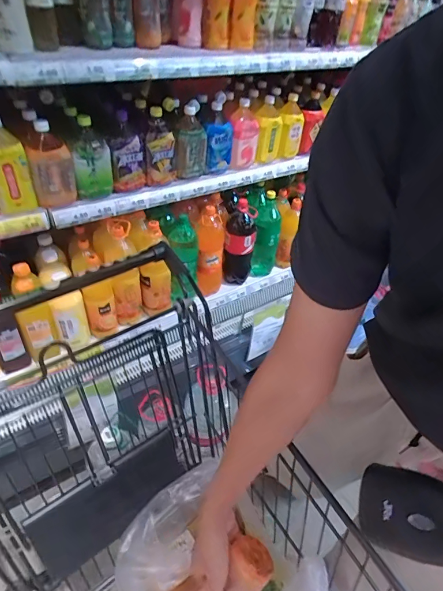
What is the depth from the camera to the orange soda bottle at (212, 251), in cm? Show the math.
Edge pixels: (209, 204), (211, 295)
Real span across the line of sight: about 30.7 cm
Apparent span = sqrt((211 - 209)^2 + (295 - 204)^2) = 91 px
Focal length: about 380 px
Distance from the camera = focal length * real span / apparent span = 380 * 30.7 / 91 = 128.2 cm
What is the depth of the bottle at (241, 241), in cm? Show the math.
Edge pixels: (242, 197), (236, 285)
Real span across the line of sight: about 31.0 cm
Apparent span = sqrt((242 - 236)^2 + (285 - 197)^2) = 88 px
Distance from the camera = focal length * real span / apparent span = 380 * 31.0 / 88 = 133.9 cm
